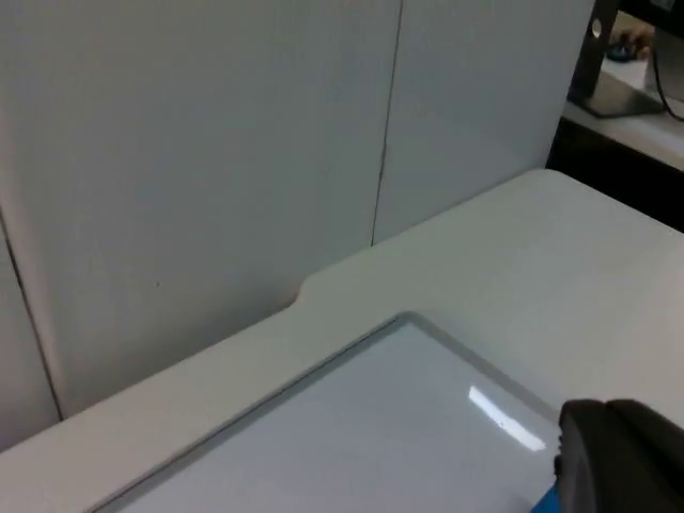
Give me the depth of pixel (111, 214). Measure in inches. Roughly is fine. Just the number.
20
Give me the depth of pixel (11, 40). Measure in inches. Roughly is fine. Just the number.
16
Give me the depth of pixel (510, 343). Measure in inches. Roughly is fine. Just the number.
27
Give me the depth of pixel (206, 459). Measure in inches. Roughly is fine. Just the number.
21
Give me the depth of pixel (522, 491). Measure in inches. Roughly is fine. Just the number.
21
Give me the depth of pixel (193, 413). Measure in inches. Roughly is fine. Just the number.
23
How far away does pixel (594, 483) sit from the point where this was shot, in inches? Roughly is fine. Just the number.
4
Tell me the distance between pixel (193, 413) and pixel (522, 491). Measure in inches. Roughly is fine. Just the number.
11
